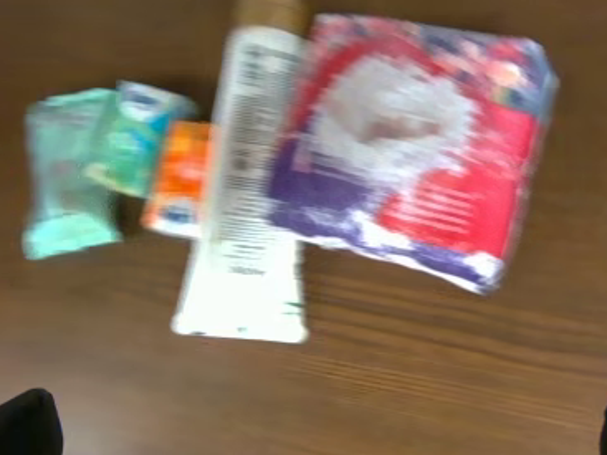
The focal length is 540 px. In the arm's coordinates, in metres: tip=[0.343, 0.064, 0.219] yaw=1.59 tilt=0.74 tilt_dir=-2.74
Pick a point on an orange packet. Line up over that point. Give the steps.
Orange packet: at (171, 217)
Spot straight below the gripper: (453, 381)
Offset right in the image ~ -0.172 m
Offset up in the image ~ 0.100 m
Image right, in the arm's axes = (cos(yaw), sin(yaw)) = (cos(1.59), sin(1.59)) = (-0.019, 1.000)
Image up, in the arm's axes = (-sin(yaw), cos(yaw)) = (-1.000, -0.019)
Move = offset right * image right + offset up * image up = -0.172 * (-0.019, 1.000) + 0.100 * (-1.000, -0.019) = (-0.097, -0.174) m
New position = tip + move = (0.343, 0.064) + (-0.097, -0.174) = (0.246, -0.110) m
Distance to move = sqrt((-0.097)**2 + (-0.174)**2) = 0.199 m
Already lined up (within 0.02 m)? 0.199 >= 0.02, so no
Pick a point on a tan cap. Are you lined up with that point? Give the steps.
Tan cap: at (267, 9)
Spot straight below the gripper: (453, 381)
Offset right in the image ~ -0.096 m
Offset up in the image ~ 0.220 m
Image right, in the arm's axes = (cos(yaw), sin(yaw)) = (cos(1.59), sin(1.59)) = (-0.019, 1.000)
Image up, in the arm's axes = (-sin(yaw), cos(yaw)) = (-1.000, -0.019)
Move = offset right * image right + offset up * image up = -0.096 * (-0.019, 1.000) + 0.220 * (-1.000, -0.019) = (-0.218, -0.100) m
New position = tip + move = (0.343, 0.064) + (-0.218, -0.100) = (0.125, -0.036) m
Distance to move = sqrt((-0.218)**2 + (-0.100)**2) = 0.240 m
Lined up (within 0.02 m)? 0.240 >= 0.02, so no
